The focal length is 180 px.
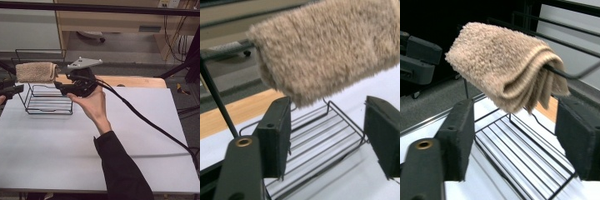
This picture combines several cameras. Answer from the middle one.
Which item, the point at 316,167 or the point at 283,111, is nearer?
the point at 283,111

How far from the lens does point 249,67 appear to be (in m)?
1.634

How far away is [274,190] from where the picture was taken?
0.303 metres

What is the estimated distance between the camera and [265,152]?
75 mm

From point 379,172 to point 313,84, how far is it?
274mm

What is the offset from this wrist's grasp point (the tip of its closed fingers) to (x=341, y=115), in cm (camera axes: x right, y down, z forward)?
(8.2, 2.9, 31.0)

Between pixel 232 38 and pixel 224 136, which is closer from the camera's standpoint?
pixel 224 136

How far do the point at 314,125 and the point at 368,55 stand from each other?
279 mm

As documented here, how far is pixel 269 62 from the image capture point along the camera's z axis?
126 millimetres

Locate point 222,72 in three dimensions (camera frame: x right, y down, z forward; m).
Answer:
(-0.659, -0.232, 1.584)

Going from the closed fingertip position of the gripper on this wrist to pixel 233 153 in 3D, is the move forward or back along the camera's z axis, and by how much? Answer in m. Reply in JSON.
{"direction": "back", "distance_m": 0.049}

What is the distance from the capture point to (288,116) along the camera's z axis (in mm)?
94

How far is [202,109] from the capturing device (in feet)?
4.201

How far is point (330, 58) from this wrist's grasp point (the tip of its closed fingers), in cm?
4.4

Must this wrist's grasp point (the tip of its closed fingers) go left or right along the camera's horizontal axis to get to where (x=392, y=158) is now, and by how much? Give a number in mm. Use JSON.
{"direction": "right", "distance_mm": 22}

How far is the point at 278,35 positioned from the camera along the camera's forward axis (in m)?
0.125

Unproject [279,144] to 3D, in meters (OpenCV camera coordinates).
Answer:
(-0.008, 0.018, 0.075)

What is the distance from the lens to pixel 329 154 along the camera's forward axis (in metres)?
0.349

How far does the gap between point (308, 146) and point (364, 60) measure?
0.850 feet

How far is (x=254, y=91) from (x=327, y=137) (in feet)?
3.663

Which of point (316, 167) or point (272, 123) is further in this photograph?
point (316, 167)

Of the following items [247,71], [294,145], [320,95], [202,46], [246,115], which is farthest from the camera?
[247,71]

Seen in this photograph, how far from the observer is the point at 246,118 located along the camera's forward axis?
1.446 feet

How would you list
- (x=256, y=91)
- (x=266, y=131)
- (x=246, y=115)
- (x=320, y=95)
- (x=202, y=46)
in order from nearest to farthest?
(x=266, y=131)
(x=320, y=95)
(x=246, y=115)
(x=202, y=46)
(x=256, y=91)

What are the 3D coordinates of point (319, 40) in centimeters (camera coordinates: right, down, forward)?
(1.4, -4.4, 13.2)

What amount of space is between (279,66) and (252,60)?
5.517 feet
